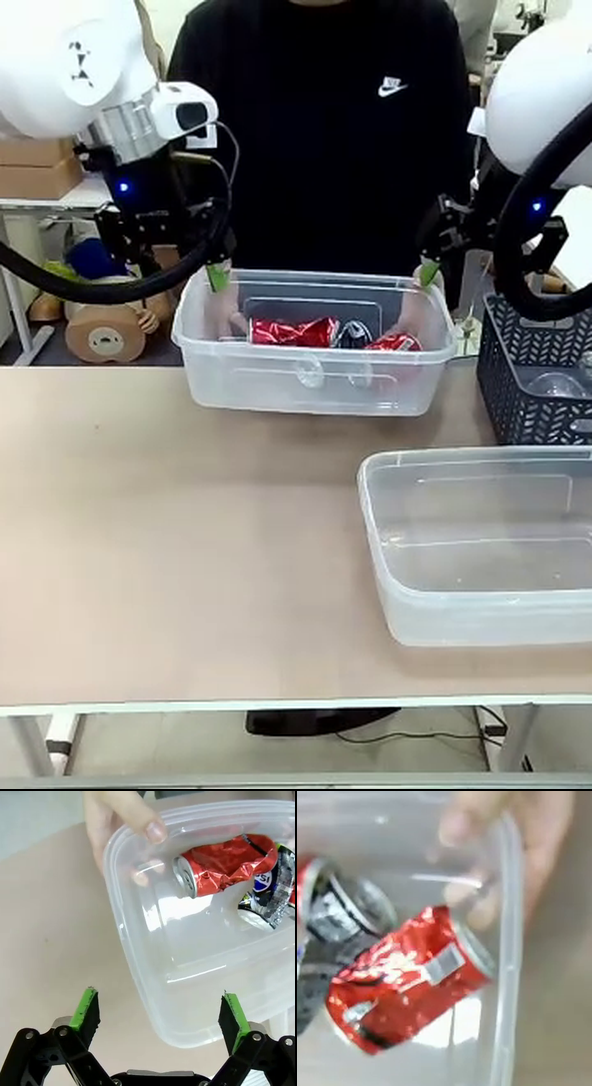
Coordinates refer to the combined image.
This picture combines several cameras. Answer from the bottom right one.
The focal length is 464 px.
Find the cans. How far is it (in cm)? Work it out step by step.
Pixel: (411, 975)
Edges: (340, 1030), (471, 934)
Span in the image = sqrt((471 - 340)^2 + (1030 - 934)^2) = 162 px
True span: about 9.3 cm
Distance from the camera = focal length * true span / span in the image = 464 * 9.3 / 162 = 26.6 cm
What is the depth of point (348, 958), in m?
0.284
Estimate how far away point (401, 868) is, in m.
0.303
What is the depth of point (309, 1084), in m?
0.353
